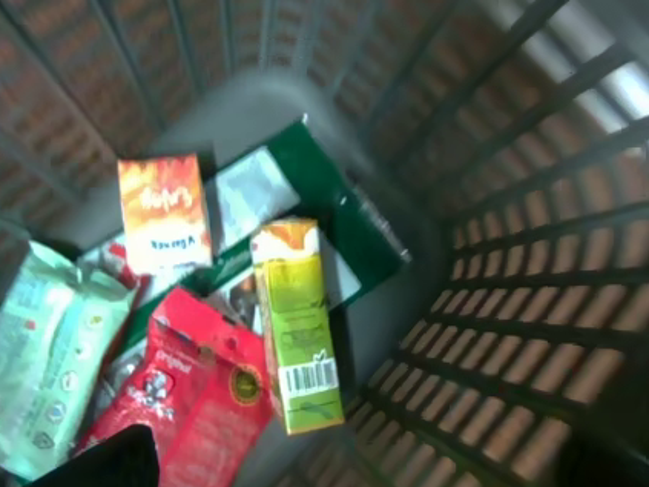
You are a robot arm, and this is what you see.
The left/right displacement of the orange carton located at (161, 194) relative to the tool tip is 125 millimetres left.
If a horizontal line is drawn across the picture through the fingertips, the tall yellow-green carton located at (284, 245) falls above it.
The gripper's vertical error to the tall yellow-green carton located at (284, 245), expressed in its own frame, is 47 millimetres down.
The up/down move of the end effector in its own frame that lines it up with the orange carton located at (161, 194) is 22 millimetres down.
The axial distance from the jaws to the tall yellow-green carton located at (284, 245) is 219 millimetres.
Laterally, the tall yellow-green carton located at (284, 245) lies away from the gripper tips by 44 millimetres left.
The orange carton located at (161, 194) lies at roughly 323 millimetres from the camera.
